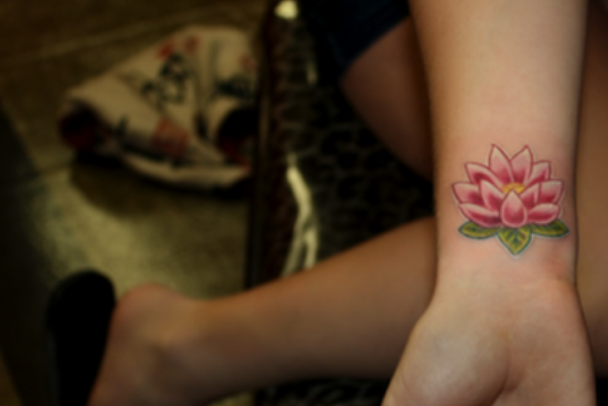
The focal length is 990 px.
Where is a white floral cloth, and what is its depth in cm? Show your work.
Position in the image: (173, 110)
Edges: (61, 131), (255, 92)
Apparent size = sqrt((255 - 61)^2 + (131 - 92)^2) = 198 px
Actual size ≈ 19.0 cm
Distance = focal length * actual size / apparent size = 990 * 19.0 / 198 = 95.0 cm
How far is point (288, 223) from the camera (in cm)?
65.6
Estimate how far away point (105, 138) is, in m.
0.96
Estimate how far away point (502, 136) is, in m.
0.48
